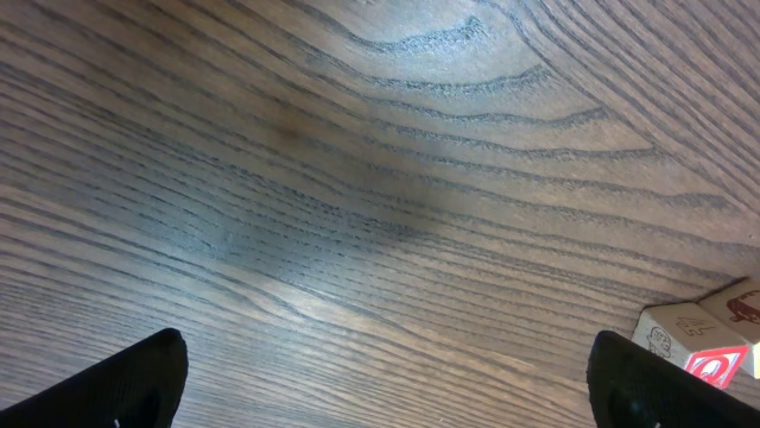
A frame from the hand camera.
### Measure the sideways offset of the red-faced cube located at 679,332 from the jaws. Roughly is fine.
Right: 14 cm.

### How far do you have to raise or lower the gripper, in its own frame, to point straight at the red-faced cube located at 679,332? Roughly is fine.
Down: 6 cm.

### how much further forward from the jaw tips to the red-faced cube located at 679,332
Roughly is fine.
7 cm.

